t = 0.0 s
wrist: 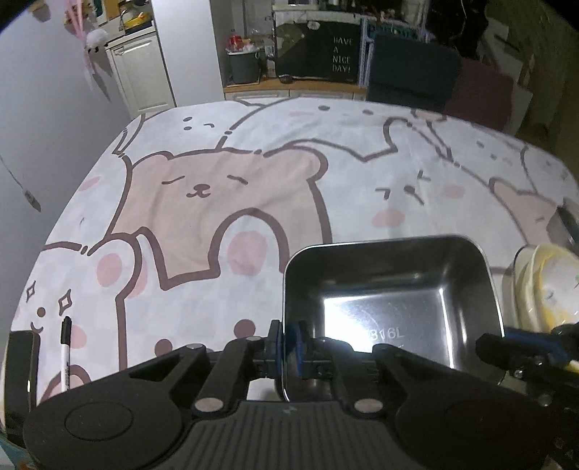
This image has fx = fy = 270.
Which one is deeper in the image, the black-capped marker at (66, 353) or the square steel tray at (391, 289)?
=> the black-capped marker
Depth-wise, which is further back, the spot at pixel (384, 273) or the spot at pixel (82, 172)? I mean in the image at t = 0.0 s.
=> the spot at pixel (82, 172)
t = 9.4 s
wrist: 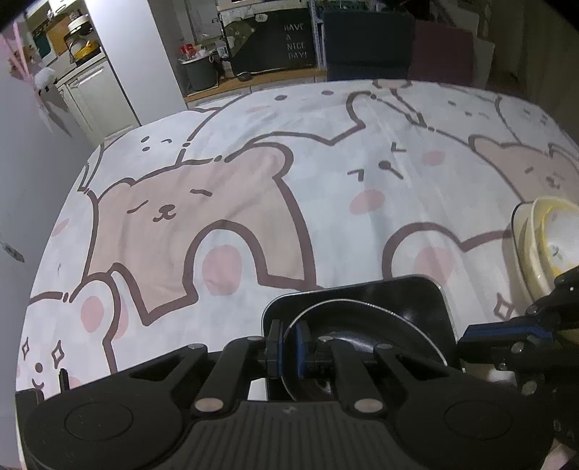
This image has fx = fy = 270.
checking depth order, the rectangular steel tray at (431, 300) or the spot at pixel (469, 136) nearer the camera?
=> the rectangular steel tray at (431, 300)
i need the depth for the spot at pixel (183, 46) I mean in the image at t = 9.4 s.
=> 139.1 centimeters
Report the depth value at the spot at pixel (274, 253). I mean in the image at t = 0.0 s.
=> 28.8 centimeters
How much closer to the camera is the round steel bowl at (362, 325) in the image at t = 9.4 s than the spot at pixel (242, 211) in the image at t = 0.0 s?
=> 14.2 centimeters
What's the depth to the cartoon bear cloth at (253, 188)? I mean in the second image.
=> 31.8 centimeters
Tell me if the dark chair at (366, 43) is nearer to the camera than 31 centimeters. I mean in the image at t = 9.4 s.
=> no
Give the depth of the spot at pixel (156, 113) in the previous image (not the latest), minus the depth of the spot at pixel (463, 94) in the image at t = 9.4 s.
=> 9.0 centimeters
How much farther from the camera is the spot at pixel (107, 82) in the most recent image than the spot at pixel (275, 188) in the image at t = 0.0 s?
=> 100.2 centimeters
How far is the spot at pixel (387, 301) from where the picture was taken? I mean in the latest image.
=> 17.9 centimeters
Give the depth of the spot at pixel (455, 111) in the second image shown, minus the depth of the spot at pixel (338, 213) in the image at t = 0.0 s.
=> 6.6 centimeters
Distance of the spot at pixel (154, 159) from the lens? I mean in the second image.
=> 39.2 centimeters
